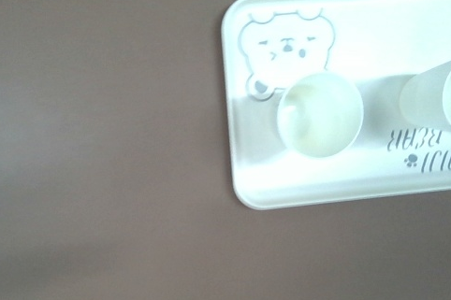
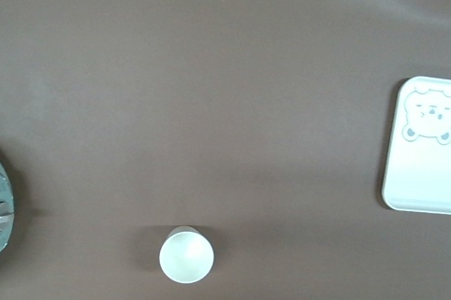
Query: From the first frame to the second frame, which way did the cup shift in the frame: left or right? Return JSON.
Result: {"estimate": "left"}
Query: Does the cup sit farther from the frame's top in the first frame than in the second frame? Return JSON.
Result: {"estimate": "no"}
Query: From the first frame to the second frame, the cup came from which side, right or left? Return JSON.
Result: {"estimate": "right"}
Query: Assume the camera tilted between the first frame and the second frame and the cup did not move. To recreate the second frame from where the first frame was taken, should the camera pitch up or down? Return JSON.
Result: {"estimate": "up"}
